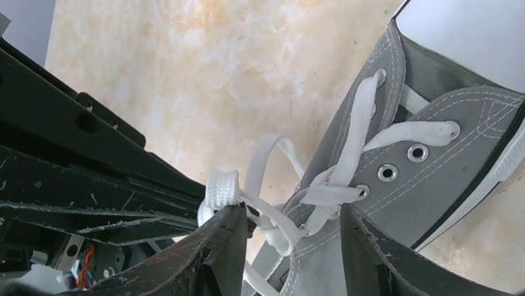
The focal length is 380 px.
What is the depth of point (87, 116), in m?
0.144
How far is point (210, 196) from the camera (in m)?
0.152
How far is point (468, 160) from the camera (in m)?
0.168
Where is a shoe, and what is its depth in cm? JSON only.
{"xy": [442, 116], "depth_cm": 16.3}
